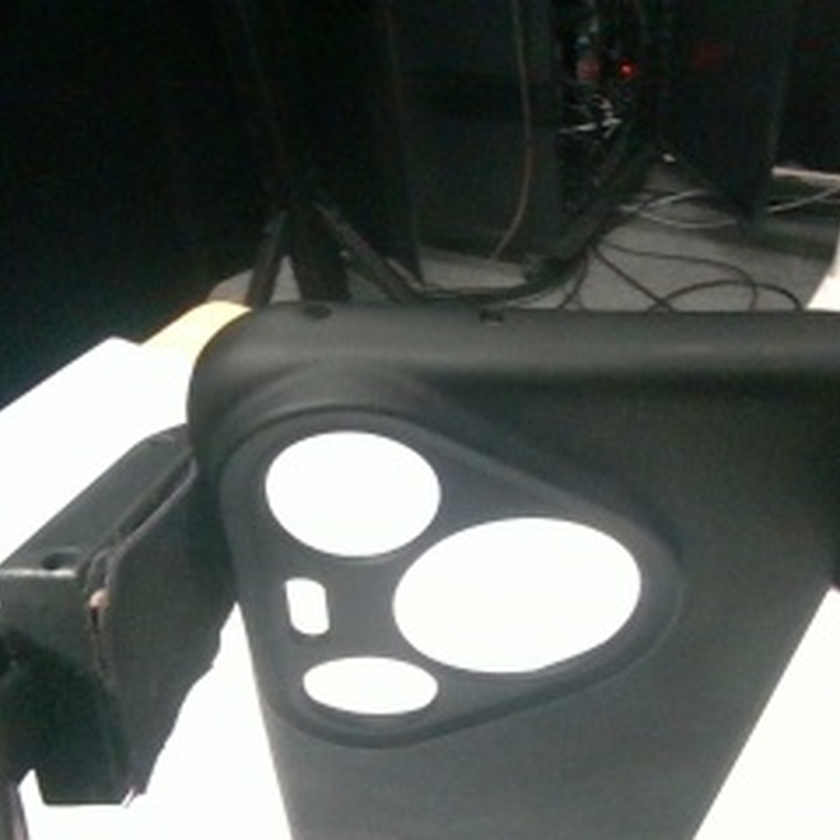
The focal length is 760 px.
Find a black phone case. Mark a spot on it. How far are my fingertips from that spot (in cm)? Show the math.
Where the fingertips would meet: pixel (520, 462), depth ≈ 11.2 cm
Black phone case: pixel (544, 561), depth ≈ 8.4 cm
Forward = object depth - fingertip depth = 8.4 - 11.2 = -2.8 cm
Right of the fingertips ≈ 0.0 cm
Down from the fingertips ≈ 0.9 cm
Straight-line distance = √(forward² + right² + down²) = √((-2.8)² + 0.0² + 0.9²) = 2.9 cm
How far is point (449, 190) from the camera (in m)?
1.607
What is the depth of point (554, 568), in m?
0.084
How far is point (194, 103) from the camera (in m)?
1.363
